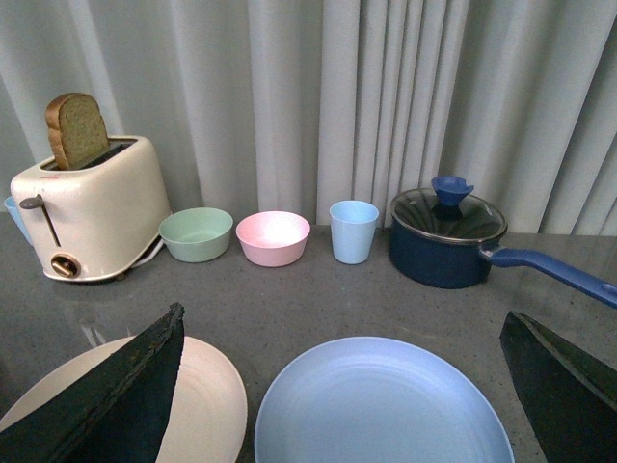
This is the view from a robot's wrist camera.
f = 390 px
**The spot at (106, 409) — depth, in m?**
about 0.067 m

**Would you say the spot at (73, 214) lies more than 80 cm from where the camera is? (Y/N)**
N

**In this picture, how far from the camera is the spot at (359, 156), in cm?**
about 65.0 cm

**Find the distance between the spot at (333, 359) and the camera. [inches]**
about 16.5 in

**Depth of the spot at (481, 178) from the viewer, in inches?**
about 26.0 in

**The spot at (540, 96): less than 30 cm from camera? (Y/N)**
N

